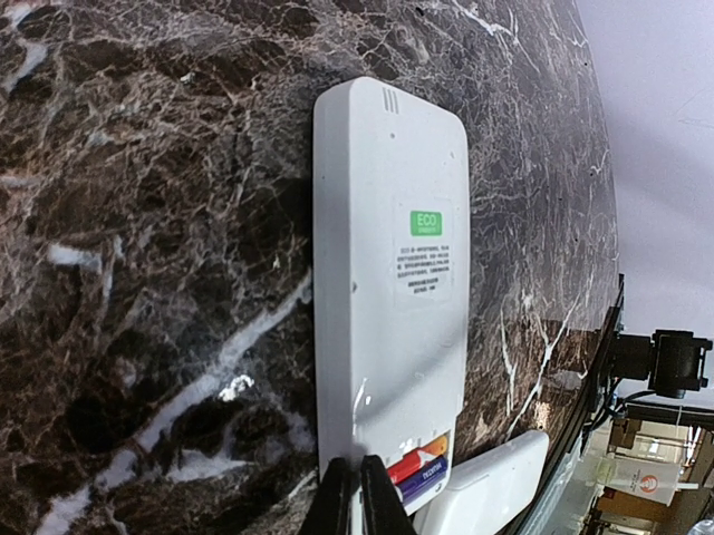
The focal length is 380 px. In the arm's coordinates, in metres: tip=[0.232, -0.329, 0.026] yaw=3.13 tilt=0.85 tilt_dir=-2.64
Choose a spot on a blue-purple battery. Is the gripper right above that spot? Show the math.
Blue-purple battery: pixel (417, 484)
Where the gripper would land: (321, 453)
Offset right in the picture ~ 0.028 m
Offset up in the picture ~ -0.019 m
Picture right, in the arm's axes = (cos(yaw), sin(yaw)) = (cos(3.13), sin(3.13)) = (-1.000, 0.012)
Picture up, in the arm's axes = (-sin(yaw), cos(yaw)) = (-0.012, -1.000)
Move = offset right * picture right + offset up * picture up = 0.028 * (-1.000, 0.012) + (-0.019) * (-0.012, -1.000) = (-0.028, 0.019) m
Goal = tip + move = (0.232, -0.329) + (-0.028, 0.019) = (0.204, -0.310) m
Length of the move = sqrt((-0.028)**2 + 0.019**2) = 0.034 m
Lined up (within 0.02 m)? 0.034 >= 0.02, so no
